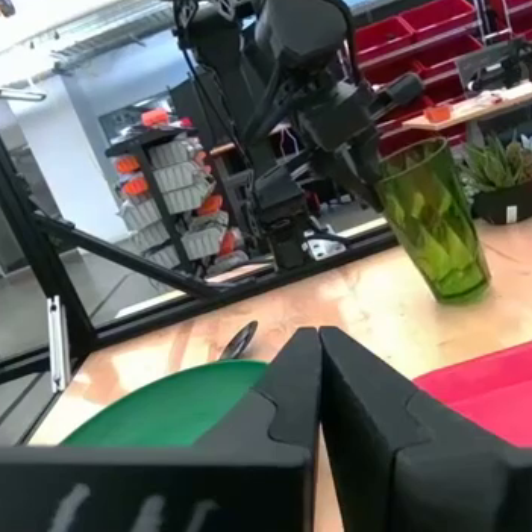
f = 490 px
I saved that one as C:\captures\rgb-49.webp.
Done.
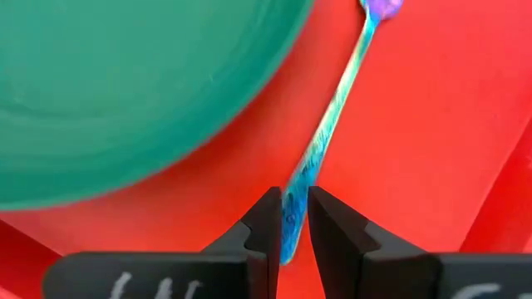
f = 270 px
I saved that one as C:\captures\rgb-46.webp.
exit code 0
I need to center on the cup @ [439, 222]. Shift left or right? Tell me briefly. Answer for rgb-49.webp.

Right, judging by the image.

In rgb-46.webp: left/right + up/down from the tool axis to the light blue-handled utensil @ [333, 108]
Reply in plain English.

24 millimetres to the right and 27 millimetres up in the gripper frame.

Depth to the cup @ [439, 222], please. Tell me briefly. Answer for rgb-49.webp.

Approximately 489 millimetres.

